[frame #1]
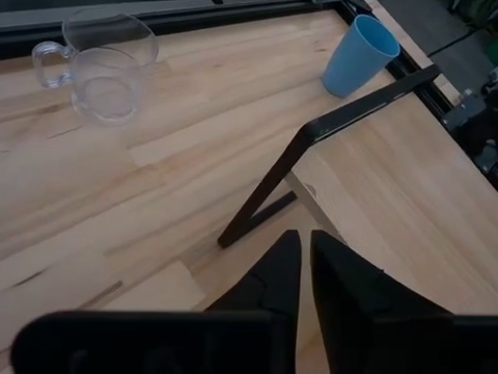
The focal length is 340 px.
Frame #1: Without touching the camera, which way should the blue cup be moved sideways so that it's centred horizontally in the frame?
left
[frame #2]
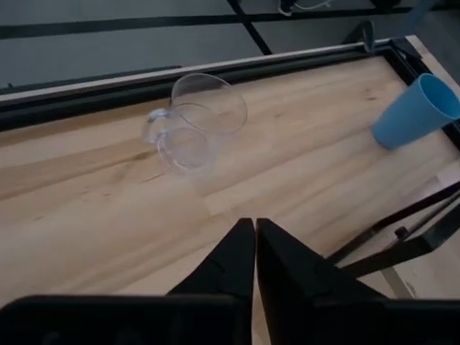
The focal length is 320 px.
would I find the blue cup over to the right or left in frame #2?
right
